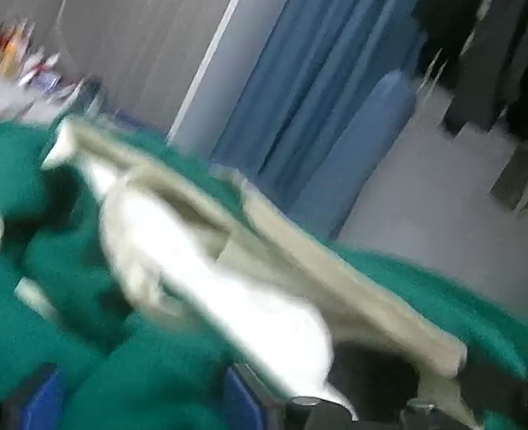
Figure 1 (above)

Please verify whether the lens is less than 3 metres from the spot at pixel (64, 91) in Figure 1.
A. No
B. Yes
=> B. Yes
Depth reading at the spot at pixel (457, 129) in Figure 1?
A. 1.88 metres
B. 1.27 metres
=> B. 1.27 metres
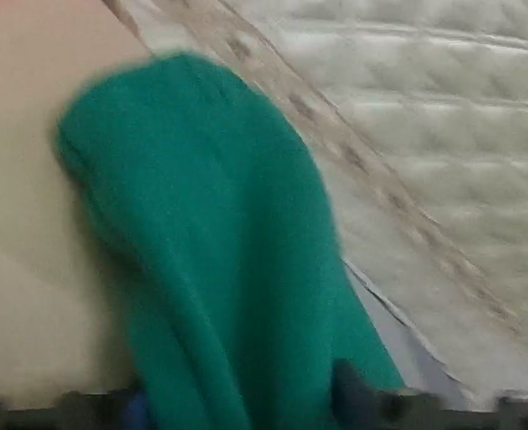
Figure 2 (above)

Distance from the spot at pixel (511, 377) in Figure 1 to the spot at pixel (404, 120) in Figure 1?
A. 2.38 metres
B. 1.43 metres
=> B. 1.43 metres
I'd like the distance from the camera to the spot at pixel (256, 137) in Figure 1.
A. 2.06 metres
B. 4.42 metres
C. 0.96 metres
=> A. 2.06 metres
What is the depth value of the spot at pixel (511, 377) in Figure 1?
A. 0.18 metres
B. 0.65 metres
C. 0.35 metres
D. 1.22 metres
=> A. 0.18 metres
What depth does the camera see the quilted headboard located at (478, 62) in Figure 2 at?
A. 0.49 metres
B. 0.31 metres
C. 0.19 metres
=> B. 0.31 metres
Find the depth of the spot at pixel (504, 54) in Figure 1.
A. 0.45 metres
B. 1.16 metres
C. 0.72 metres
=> B. 1.16 metres
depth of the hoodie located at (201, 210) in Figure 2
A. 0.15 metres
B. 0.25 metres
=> A. 0.15 metres
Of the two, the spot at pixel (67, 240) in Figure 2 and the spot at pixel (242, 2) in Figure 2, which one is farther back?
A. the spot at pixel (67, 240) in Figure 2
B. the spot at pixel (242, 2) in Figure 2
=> B. the spot at pixel (242, 2) in Figure 2
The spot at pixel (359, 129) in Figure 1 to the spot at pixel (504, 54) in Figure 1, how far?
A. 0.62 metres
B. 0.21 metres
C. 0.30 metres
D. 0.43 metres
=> D. 0.43 metres
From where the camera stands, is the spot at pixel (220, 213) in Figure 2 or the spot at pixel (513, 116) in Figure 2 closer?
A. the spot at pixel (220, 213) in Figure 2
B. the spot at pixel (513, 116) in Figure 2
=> A. the spot at pixel (220, 213) in Figure 2
